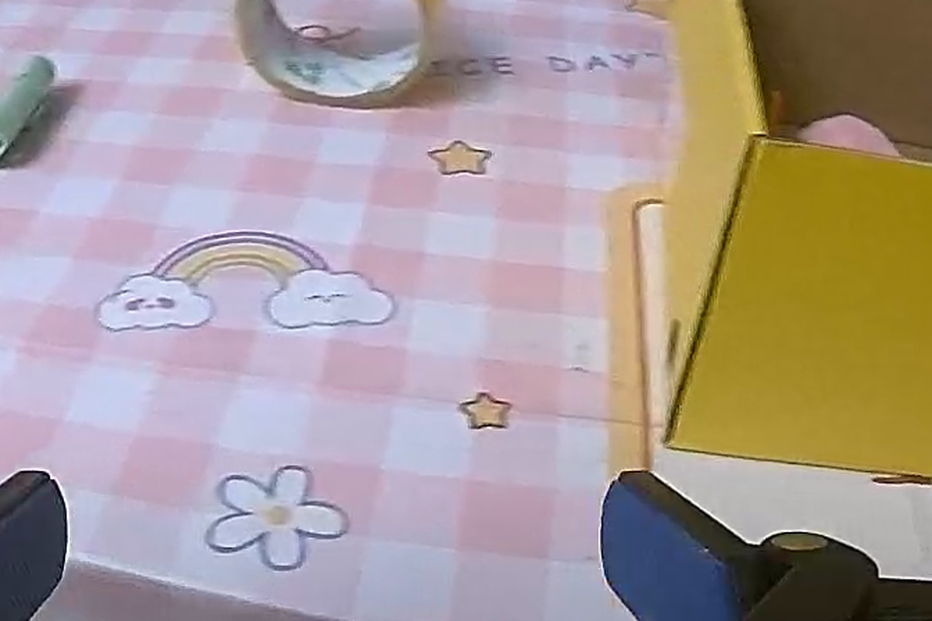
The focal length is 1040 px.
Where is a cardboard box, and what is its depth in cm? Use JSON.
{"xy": [863, 311], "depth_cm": 26.2}
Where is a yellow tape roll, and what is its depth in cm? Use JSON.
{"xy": [299, 67], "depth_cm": 48.6}
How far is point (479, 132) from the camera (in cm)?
45.6
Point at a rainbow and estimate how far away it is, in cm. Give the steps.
Pixel: (277, 254)
Edge pixels: (162, 259), (321, 257)
Size in the image = √((321 − 162)² + (259 − 257)²) = 159 px
Physical size ≈ 6.0 cm
Depth = focal length × physical size ÷ size in the image = 1040 × 6.0 ÷ 159 = 39.2 cm
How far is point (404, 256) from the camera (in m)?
0.391
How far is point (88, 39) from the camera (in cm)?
53.3
